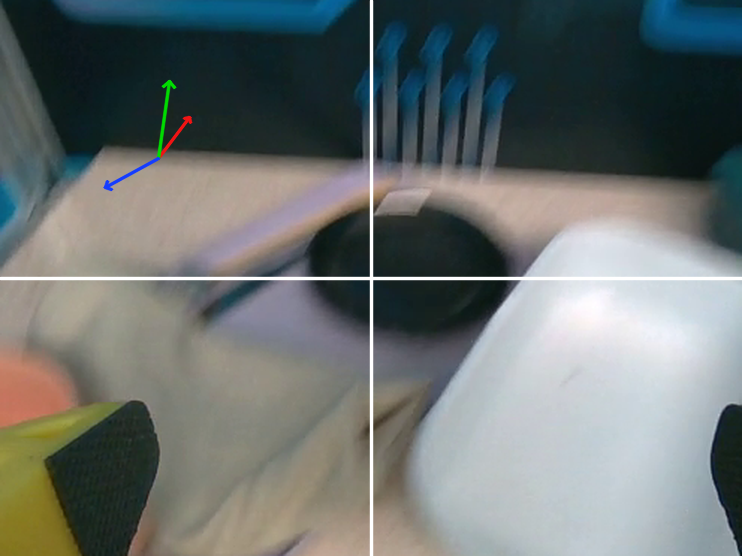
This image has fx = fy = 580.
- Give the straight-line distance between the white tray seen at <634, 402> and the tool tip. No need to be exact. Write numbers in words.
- thirty centimetres
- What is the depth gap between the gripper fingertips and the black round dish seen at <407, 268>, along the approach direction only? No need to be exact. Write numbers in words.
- thirty centimetres
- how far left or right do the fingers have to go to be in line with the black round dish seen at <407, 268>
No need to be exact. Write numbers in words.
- two centimetres to the left
